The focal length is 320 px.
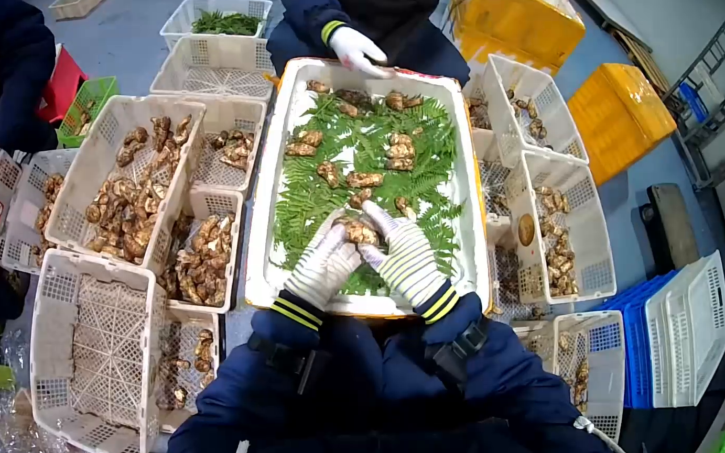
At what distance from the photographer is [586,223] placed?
96.7cm

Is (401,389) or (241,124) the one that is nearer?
(401,389)

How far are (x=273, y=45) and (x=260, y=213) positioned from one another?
1.654 ft

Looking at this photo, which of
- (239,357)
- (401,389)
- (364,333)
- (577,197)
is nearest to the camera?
(239,357)

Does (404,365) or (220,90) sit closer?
(404,365)

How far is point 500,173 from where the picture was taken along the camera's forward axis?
1.249 metres

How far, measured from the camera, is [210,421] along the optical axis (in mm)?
313

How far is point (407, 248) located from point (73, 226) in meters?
0.915

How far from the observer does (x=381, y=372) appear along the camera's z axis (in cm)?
54.1

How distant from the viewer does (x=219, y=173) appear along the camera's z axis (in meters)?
1.048

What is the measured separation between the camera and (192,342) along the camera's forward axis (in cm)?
83.3

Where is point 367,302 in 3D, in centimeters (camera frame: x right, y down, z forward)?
(0.9, 12.6, 52.4)

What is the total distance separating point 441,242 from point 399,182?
164mm

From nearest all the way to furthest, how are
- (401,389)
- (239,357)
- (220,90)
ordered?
(239,357) → (401,389) → (220,90)

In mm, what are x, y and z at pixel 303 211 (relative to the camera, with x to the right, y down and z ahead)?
(-125, -31, 668)

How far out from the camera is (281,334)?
40.4 cm

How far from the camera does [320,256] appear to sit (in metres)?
0.437

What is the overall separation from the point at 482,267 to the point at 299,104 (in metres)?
0.559

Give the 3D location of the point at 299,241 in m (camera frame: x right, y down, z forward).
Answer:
(-0.127, 0.030, 0.636)

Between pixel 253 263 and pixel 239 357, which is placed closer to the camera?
pixel 239 357

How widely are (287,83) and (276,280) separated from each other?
44.3 centimetres

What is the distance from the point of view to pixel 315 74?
727 millimetres

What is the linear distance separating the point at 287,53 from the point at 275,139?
0.300m
